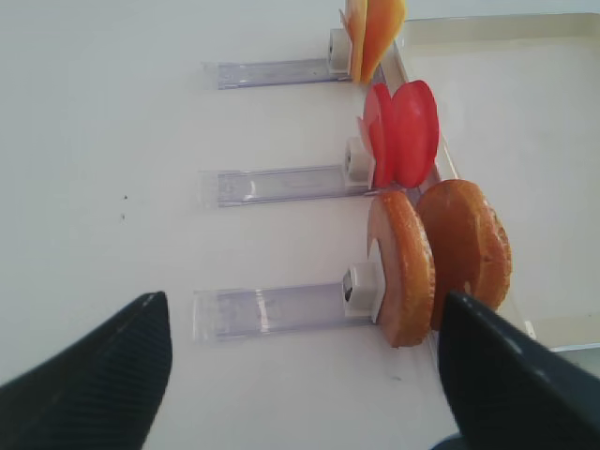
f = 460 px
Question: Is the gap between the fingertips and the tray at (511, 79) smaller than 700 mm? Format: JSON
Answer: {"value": true}

